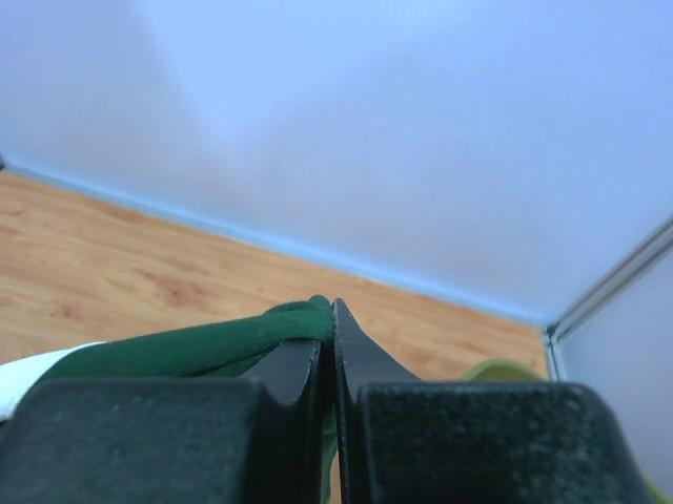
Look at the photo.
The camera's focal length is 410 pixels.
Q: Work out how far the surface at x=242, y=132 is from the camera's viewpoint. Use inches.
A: 26.1
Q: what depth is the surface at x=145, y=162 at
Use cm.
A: 74.1
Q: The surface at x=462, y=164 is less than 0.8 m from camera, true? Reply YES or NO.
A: YES
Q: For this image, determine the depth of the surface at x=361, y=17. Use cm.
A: 51.7
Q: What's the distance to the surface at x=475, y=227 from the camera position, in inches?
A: 27.8
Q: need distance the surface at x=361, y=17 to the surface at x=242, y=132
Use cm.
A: 25.7
